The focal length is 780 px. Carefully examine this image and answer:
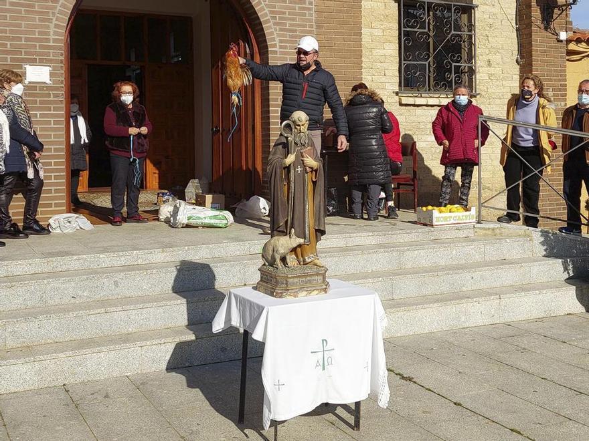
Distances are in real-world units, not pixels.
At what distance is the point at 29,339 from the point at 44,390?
1.63 ft

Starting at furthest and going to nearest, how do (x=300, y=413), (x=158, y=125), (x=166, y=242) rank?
(x=158, y=125) → (x=166, y=242) → (x=300, y=413)

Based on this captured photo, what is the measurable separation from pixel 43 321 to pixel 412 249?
358 centimetres

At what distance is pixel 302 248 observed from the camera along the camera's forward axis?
4719 mm

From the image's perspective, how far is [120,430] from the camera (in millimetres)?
4477

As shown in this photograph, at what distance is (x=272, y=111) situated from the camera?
32.1ft

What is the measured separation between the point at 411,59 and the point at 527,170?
2.69 meters

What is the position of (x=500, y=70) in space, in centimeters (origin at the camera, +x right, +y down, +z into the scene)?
(312, -227, 1175)

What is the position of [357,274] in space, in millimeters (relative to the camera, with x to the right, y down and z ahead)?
(576, 502, 7164)

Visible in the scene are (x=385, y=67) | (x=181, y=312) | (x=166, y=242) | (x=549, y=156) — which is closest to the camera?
(x=181, y=312)

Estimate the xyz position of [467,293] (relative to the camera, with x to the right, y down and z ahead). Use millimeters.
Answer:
(1590, 674, 7148)

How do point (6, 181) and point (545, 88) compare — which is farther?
point (545, 88)

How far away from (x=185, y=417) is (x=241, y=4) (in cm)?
641

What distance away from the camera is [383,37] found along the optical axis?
1077 centimetres

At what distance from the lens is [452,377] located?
5465 mm

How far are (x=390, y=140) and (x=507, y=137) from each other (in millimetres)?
1461

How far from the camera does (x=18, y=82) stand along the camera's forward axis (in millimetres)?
7691

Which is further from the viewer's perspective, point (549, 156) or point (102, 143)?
point (102, 143)

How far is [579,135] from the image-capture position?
798 cm

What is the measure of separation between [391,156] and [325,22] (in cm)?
195

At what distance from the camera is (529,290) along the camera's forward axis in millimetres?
7273

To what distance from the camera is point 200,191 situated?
11938 millimetres

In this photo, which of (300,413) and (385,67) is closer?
(300,413)
